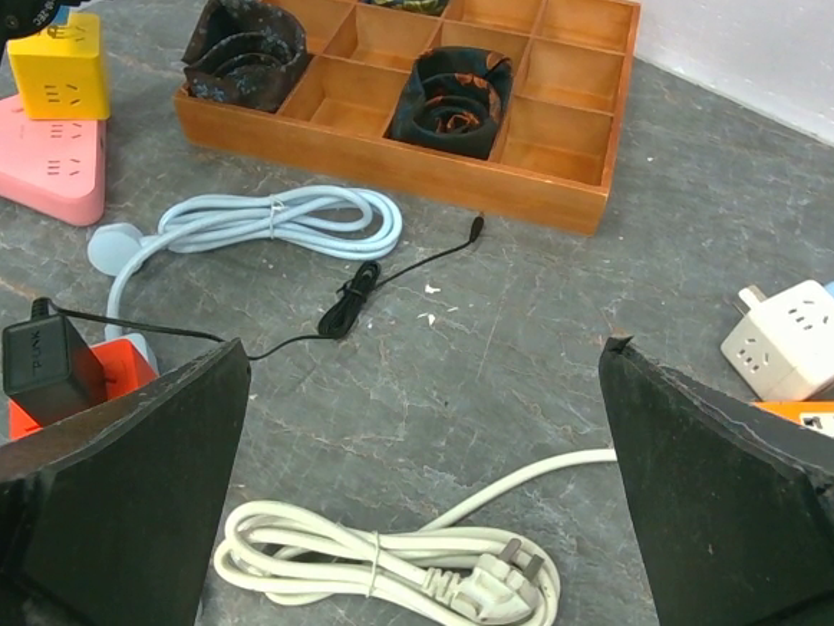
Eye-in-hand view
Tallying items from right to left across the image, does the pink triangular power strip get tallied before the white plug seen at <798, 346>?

no

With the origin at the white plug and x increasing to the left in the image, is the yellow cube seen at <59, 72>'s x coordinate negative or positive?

positive

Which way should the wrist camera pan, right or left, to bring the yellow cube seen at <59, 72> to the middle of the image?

left

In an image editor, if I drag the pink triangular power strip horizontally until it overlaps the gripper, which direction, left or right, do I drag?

right

